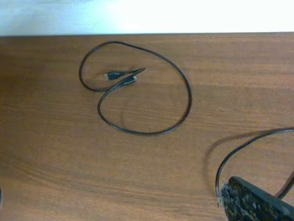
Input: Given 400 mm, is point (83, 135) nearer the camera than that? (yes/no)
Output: no
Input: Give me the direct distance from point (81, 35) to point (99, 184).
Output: 426 mm
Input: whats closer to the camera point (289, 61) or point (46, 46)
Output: point (289, 61)
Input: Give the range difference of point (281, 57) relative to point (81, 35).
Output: -122 mm
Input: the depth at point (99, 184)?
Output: 496 mm
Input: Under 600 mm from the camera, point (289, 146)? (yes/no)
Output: yes
